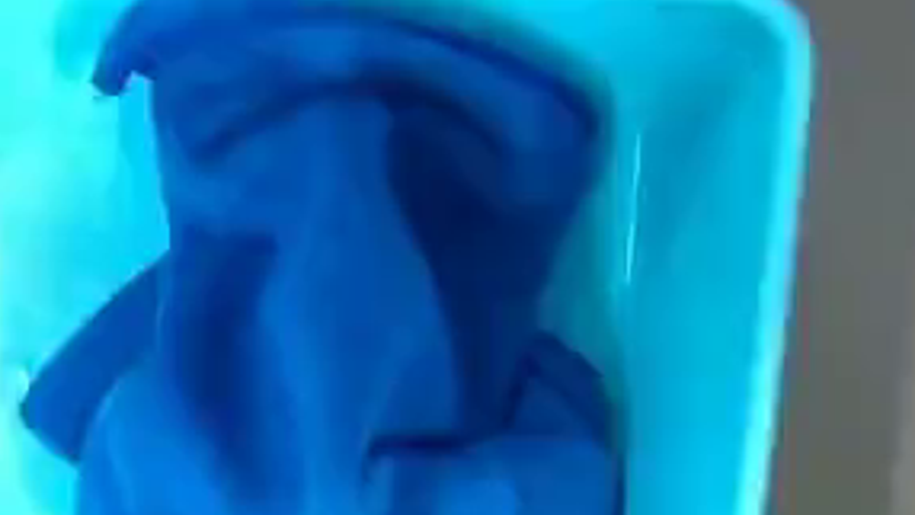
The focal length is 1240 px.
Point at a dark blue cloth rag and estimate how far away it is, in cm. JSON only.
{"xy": [337, 449], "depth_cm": 24.5}
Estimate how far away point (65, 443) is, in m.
0.304
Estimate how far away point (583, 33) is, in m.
0.291
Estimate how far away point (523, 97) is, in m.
0.278
